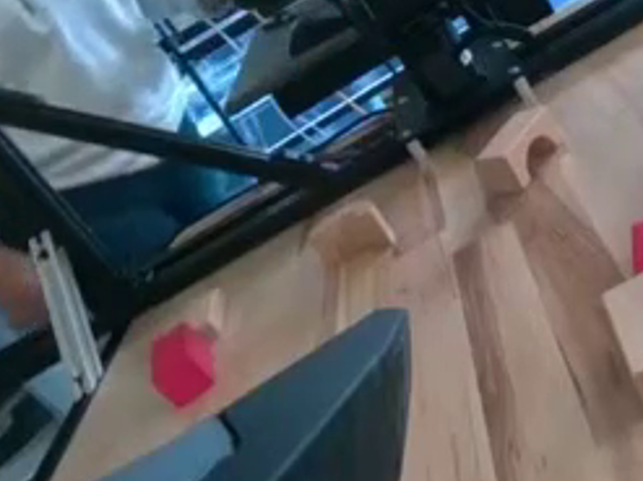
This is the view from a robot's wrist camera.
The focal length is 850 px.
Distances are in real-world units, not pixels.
| Euclidean distance the point at [410, 154] to the point at [633, 315] | 445 millimeters |
| the point at [235, 269] depth from viewpoint | 784 millimeters |
| sensor-to-point at [235, 295] distance | 726 millimeters |
